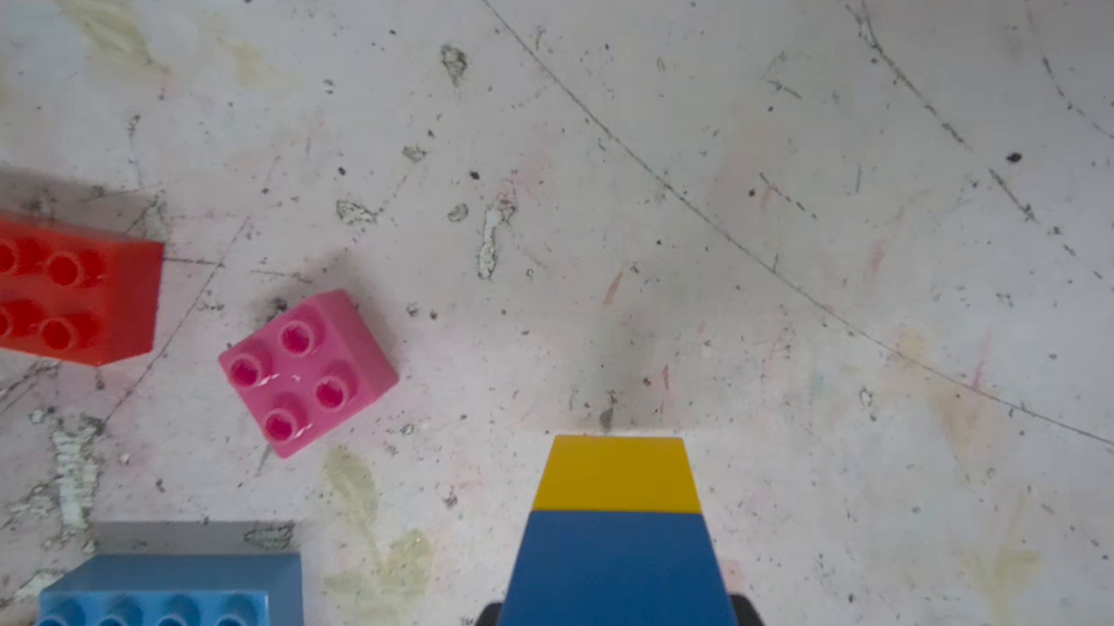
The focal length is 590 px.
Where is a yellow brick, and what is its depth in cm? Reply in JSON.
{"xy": [624, 487], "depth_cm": 11.6}
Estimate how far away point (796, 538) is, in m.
0.188
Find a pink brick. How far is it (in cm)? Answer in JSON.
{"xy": [308, 369], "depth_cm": 16.0}
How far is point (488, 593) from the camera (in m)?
0.187
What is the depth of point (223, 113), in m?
0.171
